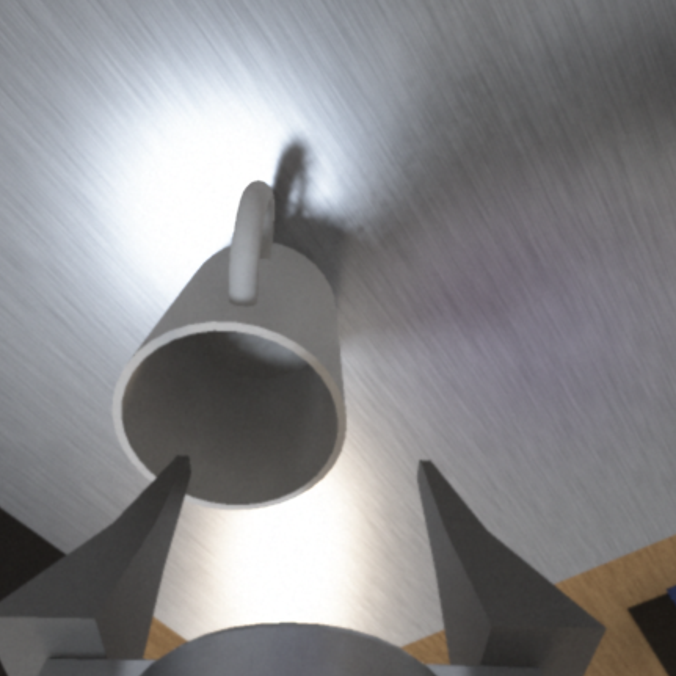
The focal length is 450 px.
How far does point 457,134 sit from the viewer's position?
7.99 inches

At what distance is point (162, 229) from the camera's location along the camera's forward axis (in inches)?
8.52

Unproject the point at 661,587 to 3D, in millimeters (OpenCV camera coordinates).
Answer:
(1233, 954, 1840)

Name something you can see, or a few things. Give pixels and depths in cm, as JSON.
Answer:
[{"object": "mug", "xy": [240, 381], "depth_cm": 24.6}]

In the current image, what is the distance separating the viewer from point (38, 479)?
0.29m

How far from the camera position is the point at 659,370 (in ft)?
0.88

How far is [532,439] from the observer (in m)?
0.29

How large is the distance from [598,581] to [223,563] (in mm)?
1977

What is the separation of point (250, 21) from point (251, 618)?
0.39 m

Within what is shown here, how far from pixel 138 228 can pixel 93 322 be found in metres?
0.06

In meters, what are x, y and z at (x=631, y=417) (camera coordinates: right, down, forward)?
(0.174, 0.047, 0.282)

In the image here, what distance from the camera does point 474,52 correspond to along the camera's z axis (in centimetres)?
18.8

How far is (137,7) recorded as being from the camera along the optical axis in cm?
17.4

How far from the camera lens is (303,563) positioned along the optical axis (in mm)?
331

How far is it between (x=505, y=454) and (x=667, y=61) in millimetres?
215
